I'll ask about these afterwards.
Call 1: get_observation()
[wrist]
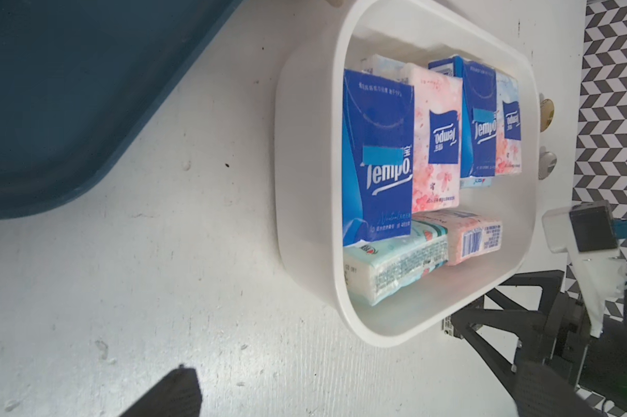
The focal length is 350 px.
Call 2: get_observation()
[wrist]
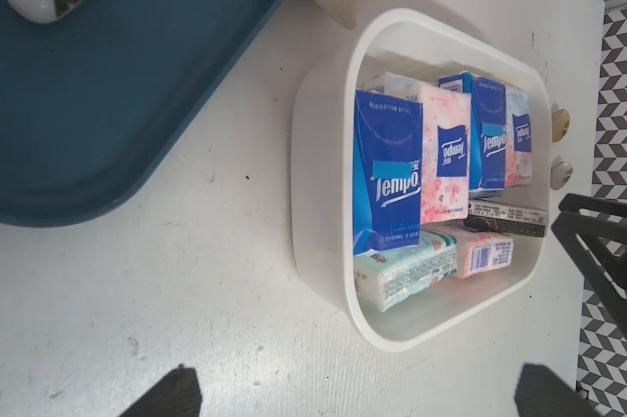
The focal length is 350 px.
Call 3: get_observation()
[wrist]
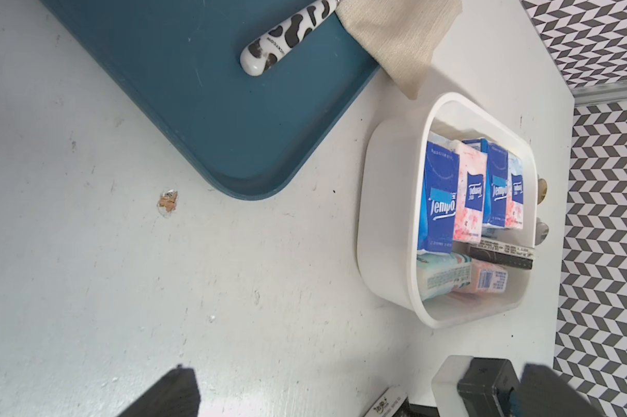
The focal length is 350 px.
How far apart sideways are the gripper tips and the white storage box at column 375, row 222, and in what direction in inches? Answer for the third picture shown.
Right: 1.2 inches.
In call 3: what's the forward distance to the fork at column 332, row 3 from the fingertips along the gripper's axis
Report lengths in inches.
Approx. 8.0 inches.
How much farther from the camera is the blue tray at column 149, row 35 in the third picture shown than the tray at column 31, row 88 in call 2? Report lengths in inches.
1.8 inches.
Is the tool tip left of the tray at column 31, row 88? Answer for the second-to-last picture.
No.
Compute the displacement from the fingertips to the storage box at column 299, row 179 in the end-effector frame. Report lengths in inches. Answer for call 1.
Left: 0.7 inches / up: 0.4 inches / forward: 3.4 inches.
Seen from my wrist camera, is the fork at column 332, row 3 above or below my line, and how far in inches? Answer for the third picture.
Up: 3.1 inches.
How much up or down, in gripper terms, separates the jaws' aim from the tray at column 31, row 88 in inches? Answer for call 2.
Up: 2.2 inches.
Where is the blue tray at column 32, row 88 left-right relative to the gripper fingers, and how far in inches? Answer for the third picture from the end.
Left: 4.2 inches.
